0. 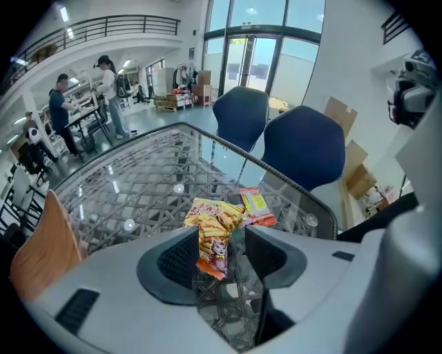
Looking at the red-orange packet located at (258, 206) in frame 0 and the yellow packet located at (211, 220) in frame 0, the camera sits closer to the yellow packet.
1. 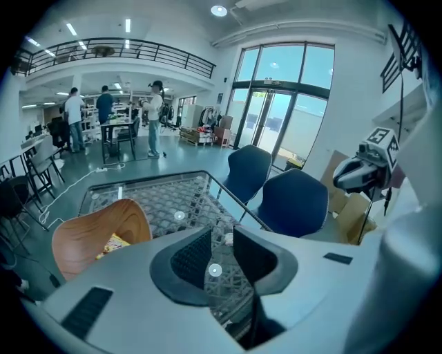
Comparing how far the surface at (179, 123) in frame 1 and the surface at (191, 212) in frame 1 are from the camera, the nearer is the surface at (191, 212) in frame 1.
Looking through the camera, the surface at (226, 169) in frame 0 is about 0.252 metres away.
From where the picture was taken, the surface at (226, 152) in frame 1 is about 3.550 metres away.
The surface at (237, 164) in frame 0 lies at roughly 0.266 metres from the camera.
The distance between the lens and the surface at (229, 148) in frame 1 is 4.052 metres.
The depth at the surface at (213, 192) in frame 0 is 0.205 metres.
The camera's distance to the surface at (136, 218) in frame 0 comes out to 0.145 metres.
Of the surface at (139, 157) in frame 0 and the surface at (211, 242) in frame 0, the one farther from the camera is the surface at (139, 157) in frame 0.
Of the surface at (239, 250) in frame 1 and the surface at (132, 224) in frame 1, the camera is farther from the surface at (132, 224) in frame 1.
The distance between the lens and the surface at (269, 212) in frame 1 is 0.689 metres.
